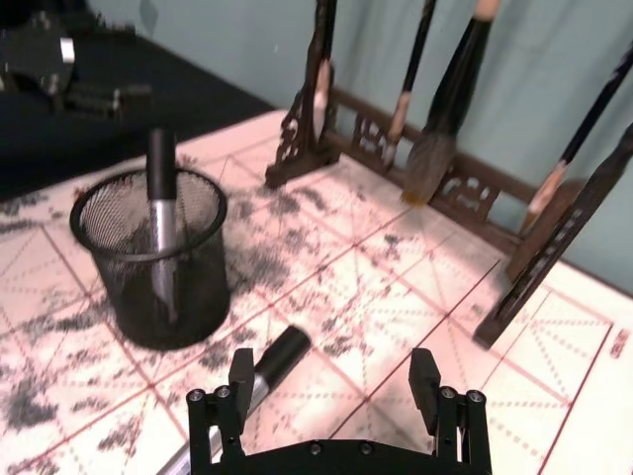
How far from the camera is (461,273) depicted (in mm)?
346

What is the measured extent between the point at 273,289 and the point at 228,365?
7.2cm

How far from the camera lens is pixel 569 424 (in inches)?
9.91

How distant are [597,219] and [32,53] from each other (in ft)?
1.586

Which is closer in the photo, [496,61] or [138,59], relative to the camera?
[496,61]

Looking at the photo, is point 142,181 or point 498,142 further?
point 498,142

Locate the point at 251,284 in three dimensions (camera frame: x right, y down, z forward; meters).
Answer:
(-0.051, 0.038, 0.317)

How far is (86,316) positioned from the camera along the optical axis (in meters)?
0.281

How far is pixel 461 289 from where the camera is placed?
0.332 meters

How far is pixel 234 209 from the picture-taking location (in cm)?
38.3

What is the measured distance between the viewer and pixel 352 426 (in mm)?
242

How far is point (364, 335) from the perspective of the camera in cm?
29.0

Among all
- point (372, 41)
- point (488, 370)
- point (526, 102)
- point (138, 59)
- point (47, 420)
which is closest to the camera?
point (47, 420)

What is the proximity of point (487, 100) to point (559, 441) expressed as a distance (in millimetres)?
288

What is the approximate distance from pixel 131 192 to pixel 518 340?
0.307m

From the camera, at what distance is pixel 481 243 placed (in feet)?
1.241

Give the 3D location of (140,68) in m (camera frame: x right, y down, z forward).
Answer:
(-0.272, -0.265, 0.607)

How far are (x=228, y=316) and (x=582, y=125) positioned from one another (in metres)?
0.259

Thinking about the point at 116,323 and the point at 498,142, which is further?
the point at 498,142

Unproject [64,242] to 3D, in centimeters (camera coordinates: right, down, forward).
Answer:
(-21.3, 0.4, 33.0)

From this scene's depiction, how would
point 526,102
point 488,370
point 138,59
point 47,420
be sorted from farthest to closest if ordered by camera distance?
point 138,59 → point 526,102 → point 488,370 → point 47,420

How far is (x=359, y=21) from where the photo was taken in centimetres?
42.1

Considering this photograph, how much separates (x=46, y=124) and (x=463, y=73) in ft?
1.539
